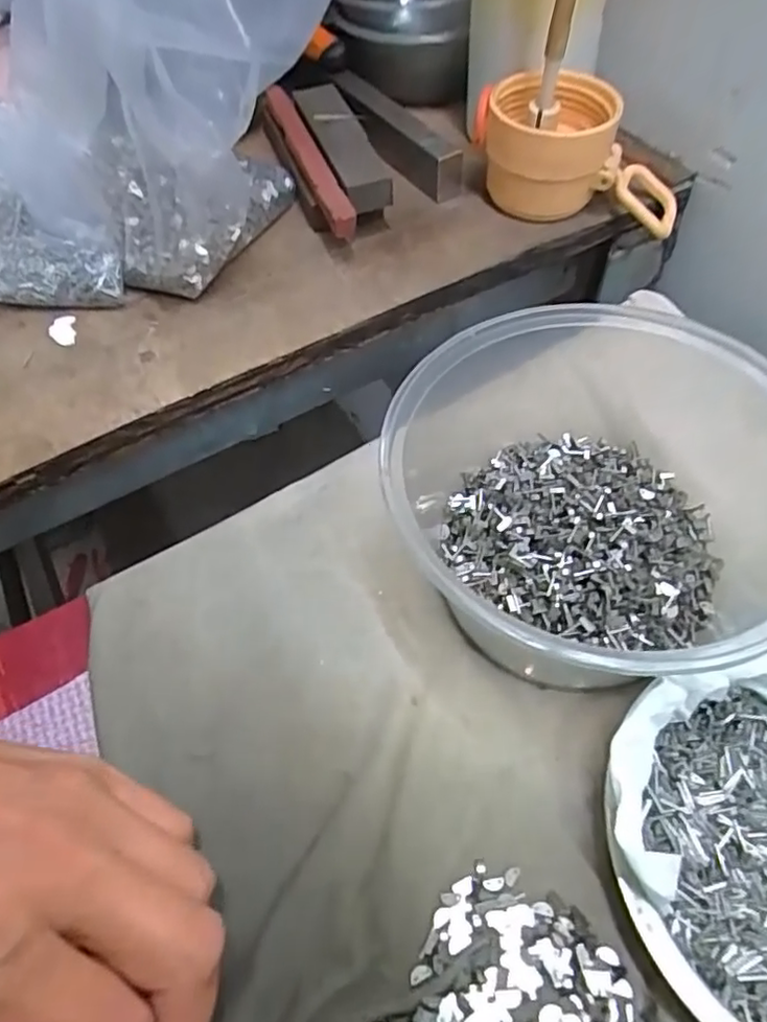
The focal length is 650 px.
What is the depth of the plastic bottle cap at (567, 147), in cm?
33.5
